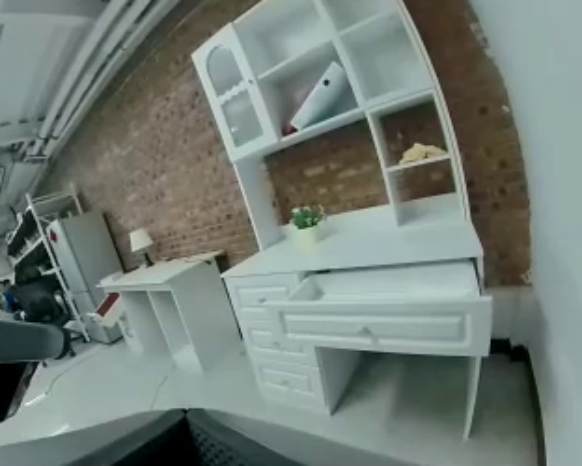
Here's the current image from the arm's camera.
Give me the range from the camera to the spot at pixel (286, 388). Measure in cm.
130.5
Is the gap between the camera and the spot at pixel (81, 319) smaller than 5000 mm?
Yep
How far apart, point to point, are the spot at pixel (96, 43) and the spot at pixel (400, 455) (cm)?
298.3
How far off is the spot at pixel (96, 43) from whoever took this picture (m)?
1.563
